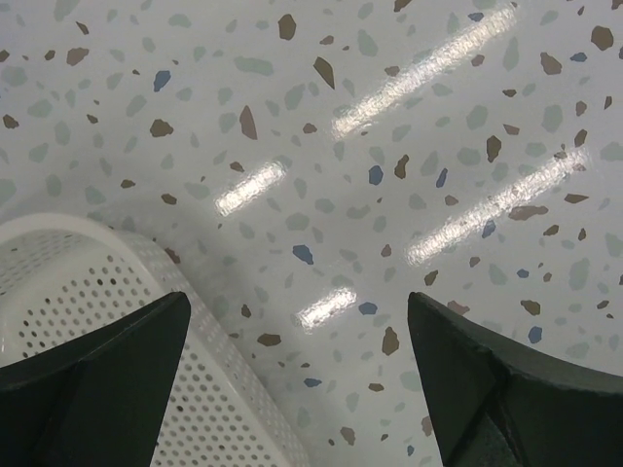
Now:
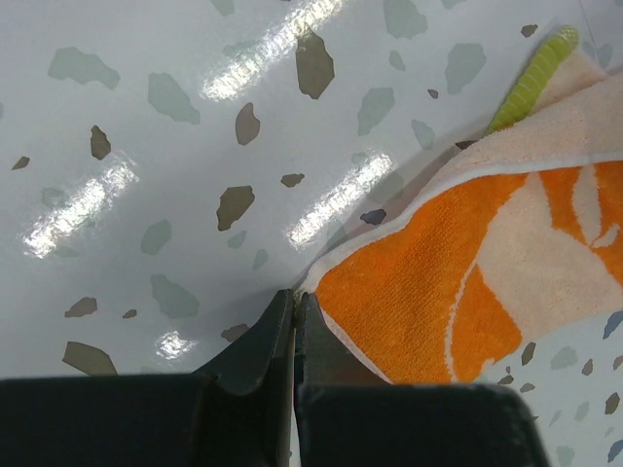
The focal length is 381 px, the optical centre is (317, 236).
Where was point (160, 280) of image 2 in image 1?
[362, 32]
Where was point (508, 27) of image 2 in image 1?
out of view
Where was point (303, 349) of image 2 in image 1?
on the gripper
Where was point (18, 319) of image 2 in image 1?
[302, 40]
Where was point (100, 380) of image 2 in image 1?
on the gripper
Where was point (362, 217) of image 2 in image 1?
[469, 15]
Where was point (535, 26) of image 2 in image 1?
out of view
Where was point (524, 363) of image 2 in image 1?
[576, 145]
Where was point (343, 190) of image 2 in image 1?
out of view
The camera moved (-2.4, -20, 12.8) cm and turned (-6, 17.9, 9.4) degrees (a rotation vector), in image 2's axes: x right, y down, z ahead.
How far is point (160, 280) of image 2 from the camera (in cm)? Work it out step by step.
Same point in image 1: (362, 32)
Lens distortion: small
Corrected for the turn = (362, 32) rotated by (6, -17.9, -9.4) degrees = (200, -24)
Disparity in y = -24 - 280 = -304 px
Pixels from centre = -24 - 236 = -260 px
Depth = (focal length × move down - pixels from centre × move ahead) / disparity = (381 × (-20) - (-260) × 12.8) / (-304) = (-7620 - (-3328)) / (-304) = -4292 / (-304) = 14.1 cm
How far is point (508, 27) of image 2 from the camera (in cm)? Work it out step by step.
Same point in image 1: out of view, so can't triangulate
Estimated depth ≈ 15.2 cm
